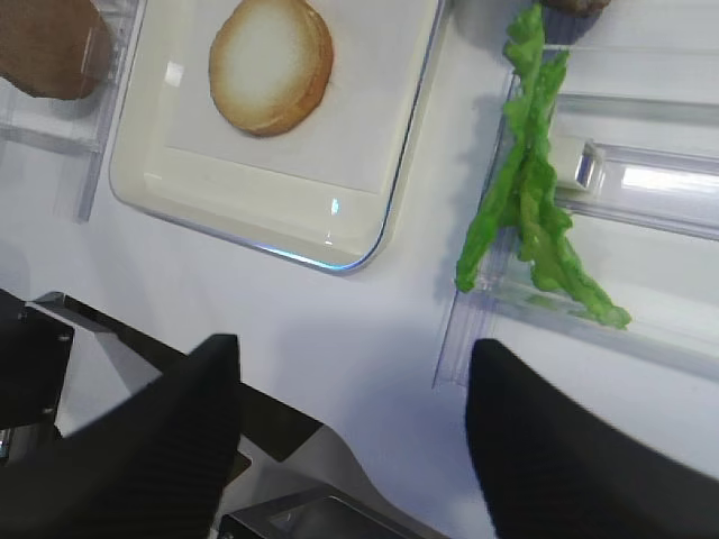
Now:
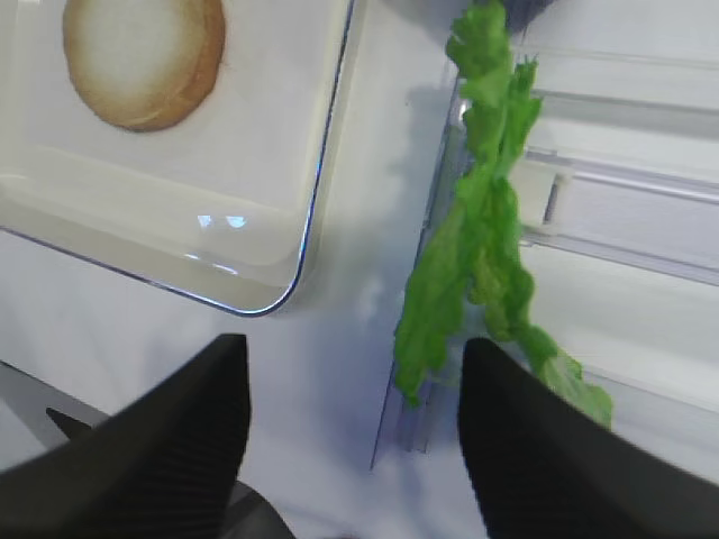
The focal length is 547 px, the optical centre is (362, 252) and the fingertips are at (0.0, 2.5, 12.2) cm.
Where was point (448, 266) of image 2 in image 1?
[500, 199]
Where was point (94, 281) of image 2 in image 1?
[207, 248]
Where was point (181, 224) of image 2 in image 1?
[288, 207]
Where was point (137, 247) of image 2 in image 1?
[250, 224]
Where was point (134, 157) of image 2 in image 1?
[254, 156]
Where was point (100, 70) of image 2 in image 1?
[235, 88]
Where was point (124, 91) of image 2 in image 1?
[252, 103]
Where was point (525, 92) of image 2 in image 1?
[557, 65]
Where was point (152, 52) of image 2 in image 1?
[277, 74]
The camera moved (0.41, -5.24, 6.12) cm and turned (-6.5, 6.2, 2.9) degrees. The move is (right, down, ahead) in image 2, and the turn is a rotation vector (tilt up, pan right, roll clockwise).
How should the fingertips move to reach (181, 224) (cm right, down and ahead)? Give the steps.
In image 1: (288, 207)
Lens distortion: small
Without the rotation = (288, 207) rotated by (6.5, -6.2, -2.9) degrees = (221, 147)
Disparity in y = 147 - 224 = -77 px
Pixels from centre = 147 - 252 = -105 px
Depth = (focal length * move down - pixels from centre * move ahead) / disparity = (547 * (-5.24) - (-105) * 6.12) / (-77) = (-2866.28 - (-642.6)) / (-77) = -2223.68 / (-77) = 28.9 cm
Right of the camera = (x - centre x) * depth / focal length = (181 - 362) * 28.9 / 547 = -9.6 cm
Down from the camera = (y - centre y) * depth / focal length = (224 - 252) * 28.9 / 547 = -1.5 cm
From the fingertips = (right, down, depth) - fingertips = (-9.6, -1.5, 28.9) - (0.0, 2.5, 12.2) = (-9.6, -4.0, 16.7) cm
Would the fingertips close on that exact spot? no
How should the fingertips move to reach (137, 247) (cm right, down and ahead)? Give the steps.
In image 1: (250, 224)
Lens distortion: small
Without the rotation = (250, 224) rotated by (6.5, -6.2, -2.9) degrees = (182, 167)
Disparity in y = 167 - 247 = -80 px
Pixels from centre = 167 - 252 = -85 px
Depth = (focal length * move down - pixels from centre * move ahead) / disparity = (547 * (-5.24) - (-85) * 6.12) / (-80) = (-2866.28 - (-520.2)) / (-80) = -2346.08 / (-80) = 29.3 cm
Right of the camera = (x - centre x) * depth / focal length = (137 - 362) * 29.3 / 547 = -12.1 cm
Down from the camera = (y - centre y) * depth / focal length = (247 - 252) * 29.3 / 547 = -0.3 cm
From the fingertips = (right, down, depth) - fingertips = (-12.1, -0.3, 29.3) - (0.0, 2.5, 12.2) = (-12.1, -2.8, 17.1) cm
Would the fingertips close on that exact spot? no
